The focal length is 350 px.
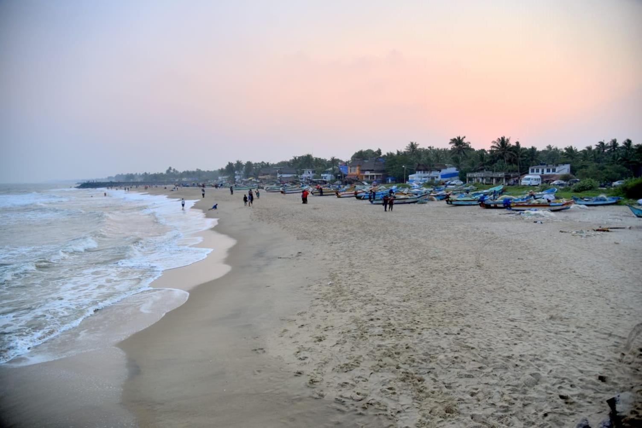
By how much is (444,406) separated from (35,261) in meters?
16.8

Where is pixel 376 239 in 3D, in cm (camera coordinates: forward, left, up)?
(1574, -251, -117)

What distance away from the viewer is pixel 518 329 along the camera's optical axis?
619 cm

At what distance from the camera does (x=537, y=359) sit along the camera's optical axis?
17.0 feet

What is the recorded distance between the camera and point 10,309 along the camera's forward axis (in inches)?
363

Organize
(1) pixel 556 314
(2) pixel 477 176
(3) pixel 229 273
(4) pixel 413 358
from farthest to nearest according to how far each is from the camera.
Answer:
(2) pixel 477 176, (3) pixel 229 273, (1) pixel 556 314, (4) pixel 413 358

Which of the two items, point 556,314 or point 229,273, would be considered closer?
point 556,314

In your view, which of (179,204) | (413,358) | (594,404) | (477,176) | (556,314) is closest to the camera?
(594,404)

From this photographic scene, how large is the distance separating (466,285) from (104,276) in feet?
38.8

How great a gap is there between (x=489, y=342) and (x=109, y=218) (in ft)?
109

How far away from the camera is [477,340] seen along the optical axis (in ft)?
19.2

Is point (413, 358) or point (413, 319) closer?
point (413, 358)

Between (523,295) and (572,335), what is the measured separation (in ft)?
6.82

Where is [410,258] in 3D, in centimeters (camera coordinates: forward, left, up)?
(1193, -306, -154)

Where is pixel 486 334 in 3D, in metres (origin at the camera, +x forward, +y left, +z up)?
(6.06, -2.90, -2.10)

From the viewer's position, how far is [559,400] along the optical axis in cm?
429

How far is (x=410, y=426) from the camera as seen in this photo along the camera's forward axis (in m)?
4.05

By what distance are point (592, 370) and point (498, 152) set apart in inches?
2580

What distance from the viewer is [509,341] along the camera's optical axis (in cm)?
575

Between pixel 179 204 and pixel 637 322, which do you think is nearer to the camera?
pixel 637 322

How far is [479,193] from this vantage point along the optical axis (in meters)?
45.2

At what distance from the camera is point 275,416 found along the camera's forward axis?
14.5ft

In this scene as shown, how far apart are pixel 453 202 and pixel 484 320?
28750 mm
